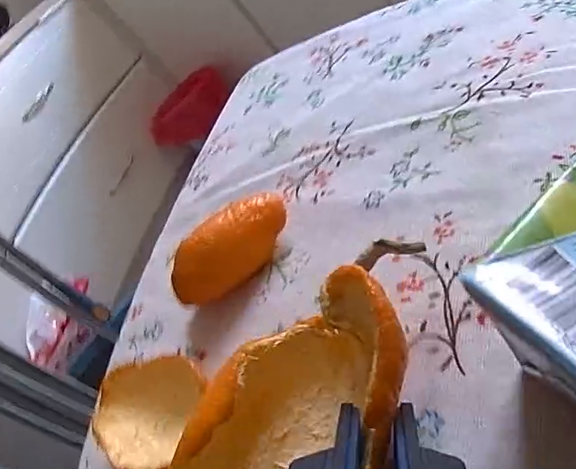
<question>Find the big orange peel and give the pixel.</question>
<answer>x=287, y=405</answer>
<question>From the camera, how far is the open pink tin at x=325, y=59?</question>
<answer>This photo doesn't show any open pink tin.</answer>
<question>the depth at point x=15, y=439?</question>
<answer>441 millimetres</answer>
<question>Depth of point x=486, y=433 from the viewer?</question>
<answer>109 millimetres</answer>
